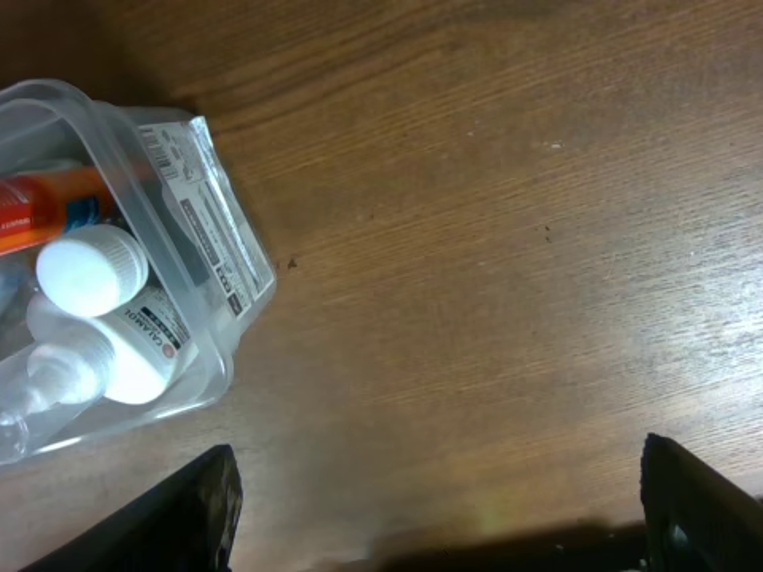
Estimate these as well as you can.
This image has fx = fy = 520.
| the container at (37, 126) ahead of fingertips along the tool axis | 13.1 centimeters |
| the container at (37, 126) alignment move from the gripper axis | Left 14.8 centimeters, up 4.5 centimeters |
